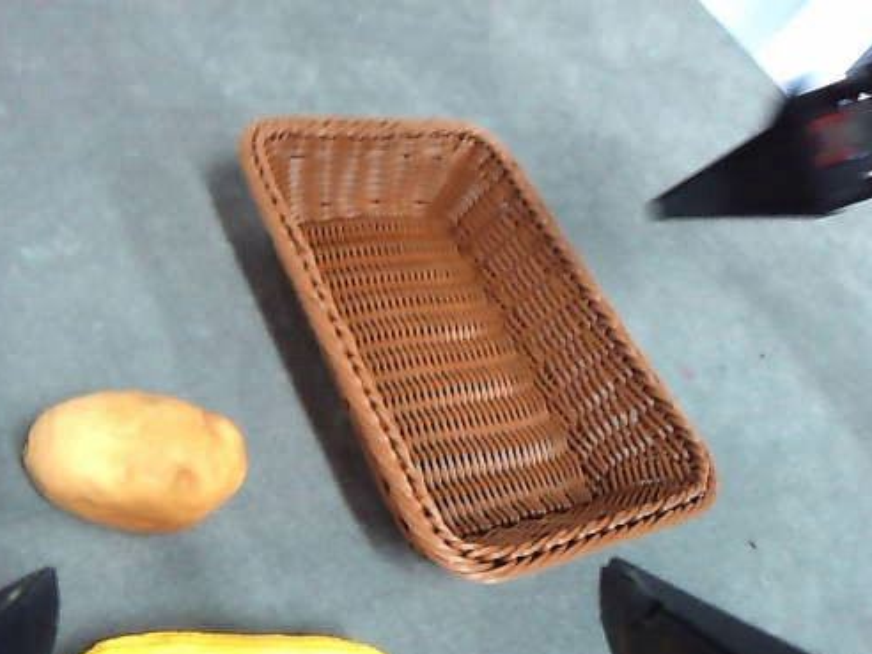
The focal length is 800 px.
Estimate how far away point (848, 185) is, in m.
0.336
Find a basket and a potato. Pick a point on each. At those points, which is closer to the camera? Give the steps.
Basket: pixel (525, 442), depth ~ 47.5 cm
Potato: pixel (139, 461), depth ~ 33.0 cm
Comparison: 33.0 < 47.5
Closer: potato
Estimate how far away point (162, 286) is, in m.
0.457
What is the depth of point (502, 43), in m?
0.747
